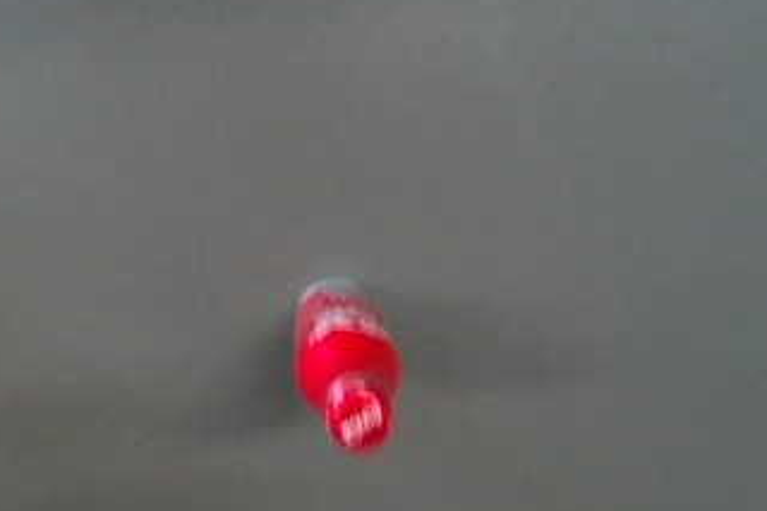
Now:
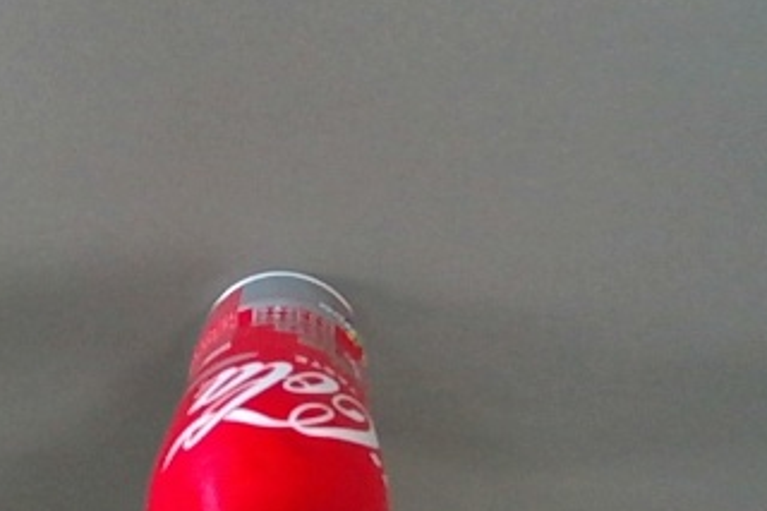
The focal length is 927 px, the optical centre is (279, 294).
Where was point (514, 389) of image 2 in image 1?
[456, 362]
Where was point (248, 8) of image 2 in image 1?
[325, 161]
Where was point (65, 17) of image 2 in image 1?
[233, 162]
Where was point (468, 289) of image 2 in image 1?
[433, 307]
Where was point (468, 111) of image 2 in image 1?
[434, 215]
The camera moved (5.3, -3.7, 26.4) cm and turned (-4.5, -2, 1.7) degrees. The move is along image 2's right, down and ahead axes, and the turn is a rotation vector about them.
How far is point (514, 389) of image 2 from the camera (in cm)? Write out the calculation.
Same point in image 1: (456, 362)
Lens distortion: small
Without the rotation = (456, 362) rotated by (4.5, 2, -1.7) degrees = (490, 284)
Parallax in y = 284 - 389 = -105 px
Pixels from centre = 284 - 294 = -10 px
Depth = (focal length × move down - pixels from centre × move ahead) / parallax = (927 × (-3.7) - (-10) × 26.4) / (-105) = (-3429.9 - (-264)) / (-105) = -3165.9 / (-105) = 30.2 cm
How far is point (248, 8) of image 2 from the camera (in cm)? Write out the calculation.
Same point in image 1: (325, 161)
Lens distortion: small
Without the rotation = (325, 161) rotated by (4.5, 2, -1.7) degrees = (353, 83)
Parallax in x = 353 - 248 = 105 px
Pixels from centre = 353 - 279 = 74 px
Depth = (focal length × move right - pixels from centre × move ahead) / parallax = (927 × 5.3 - 74 × 26.4) / 105 = (4913.1 - 1953.6) / 105 = 2959.5 / 105 = 28.2 cm
